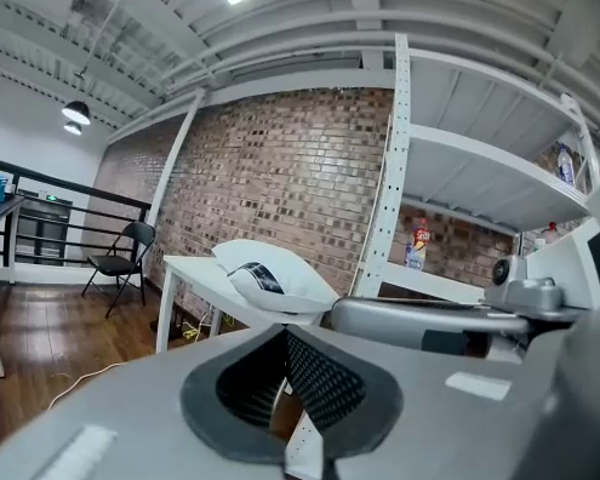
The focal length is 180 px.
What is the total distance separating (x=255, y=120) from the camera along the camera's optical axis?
1509 millimetres

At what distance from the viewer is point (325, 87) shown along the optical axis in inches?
51.34

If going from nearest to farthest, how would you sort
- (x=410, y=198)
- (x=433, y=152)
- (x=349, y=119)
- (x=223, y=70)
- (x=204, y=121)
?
(x=433, y=152) < (x=410, y=198) < (x=349, y=119) < (x=223, y=70) < (x=204, y=121)

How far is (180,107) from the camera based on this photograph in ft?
6.735

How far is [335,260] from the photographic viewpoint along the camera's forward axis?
1.144 m

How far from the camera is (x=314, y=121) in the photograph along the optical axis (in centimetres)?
130.1

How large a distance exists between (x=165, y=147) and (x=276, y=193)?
213.6 cm

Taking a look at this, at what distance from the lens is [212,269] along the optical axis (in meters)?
0.901

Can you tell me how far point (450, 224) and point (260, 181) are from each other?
53.48 inches

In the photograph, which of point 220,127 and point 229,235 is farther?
point 220,127

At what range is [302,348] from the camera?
0.090 metres

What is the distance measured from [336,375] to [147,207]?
96.63 inches

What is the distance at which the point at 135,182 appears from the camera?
2274 mm

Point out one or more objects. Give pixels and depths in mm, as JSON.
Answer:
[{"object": "cushion", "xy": [267, 278], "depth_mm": 528}]

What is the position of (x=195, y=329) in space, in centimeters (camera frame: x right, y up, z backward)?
(-89.7, -79.3, -136.6)

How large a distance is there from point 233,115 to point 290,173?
107.6 cm

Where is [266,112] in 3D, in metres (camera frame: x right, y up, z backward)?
(-0.299, 1.203, -1.479)

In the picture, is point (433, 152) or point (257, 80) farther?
point (257, 80)
